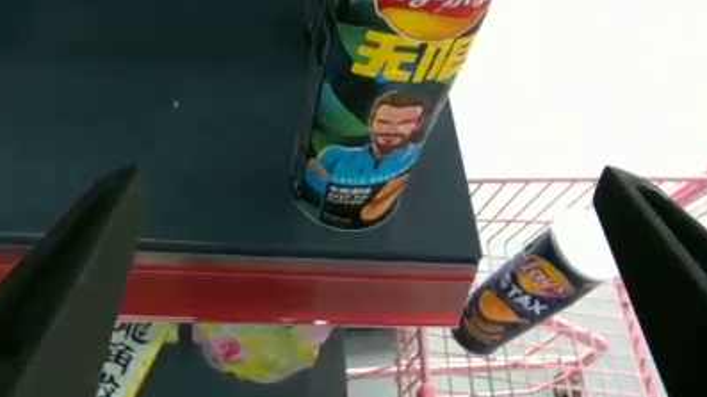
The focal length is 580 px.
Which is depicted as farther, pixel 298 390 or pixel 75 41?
pixel 298 390

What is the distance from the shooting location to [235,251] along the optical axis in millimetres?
306

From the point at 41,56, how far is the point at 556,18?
207.5cm

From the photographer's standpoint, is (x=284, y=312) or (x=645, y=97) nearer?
(x=284, y=312)

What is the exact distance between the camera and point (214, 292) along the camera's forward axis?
0.316 meters

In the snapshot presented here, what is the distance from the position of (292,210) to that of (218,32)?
0.159m

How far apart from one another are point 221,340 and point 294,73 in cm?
34.5

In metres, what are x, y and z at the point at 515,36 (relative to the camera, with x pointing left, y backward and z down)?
(-0.549, -2.049, -0.551)

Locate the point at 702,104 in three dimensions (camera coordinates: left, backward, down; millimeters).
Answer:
(-1165, -2041, -315)

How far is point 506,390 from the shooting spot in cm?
123.8

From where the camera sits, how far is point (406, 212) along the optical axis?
13.26 inches

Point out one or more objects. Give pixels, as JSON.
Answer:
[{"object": "pink cart", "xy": [624, 392]}]

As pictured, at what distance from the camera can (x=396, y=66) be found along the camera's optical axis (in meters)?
0.220

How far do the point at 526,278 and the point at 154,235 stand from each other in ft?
1.184

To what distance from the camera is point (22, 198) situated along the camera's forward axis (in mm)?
302

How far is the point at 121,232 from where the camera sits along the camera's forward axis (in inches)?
4.16

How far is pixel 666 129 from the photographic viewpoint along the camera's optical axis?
1.942 m
